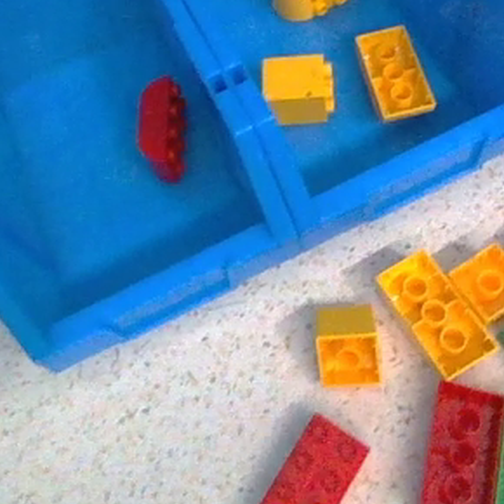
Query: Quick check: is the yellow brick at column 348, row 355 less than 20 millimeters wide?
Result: nope
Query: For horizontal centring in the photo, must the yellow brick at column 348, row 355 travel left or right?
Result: left
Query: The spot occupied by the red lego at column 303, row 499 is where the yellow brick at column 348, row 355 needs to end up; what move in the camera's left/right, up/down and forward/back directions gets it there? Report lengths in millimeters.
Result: left 29 millimeters, down 60 millimeters, back 37 millimeters
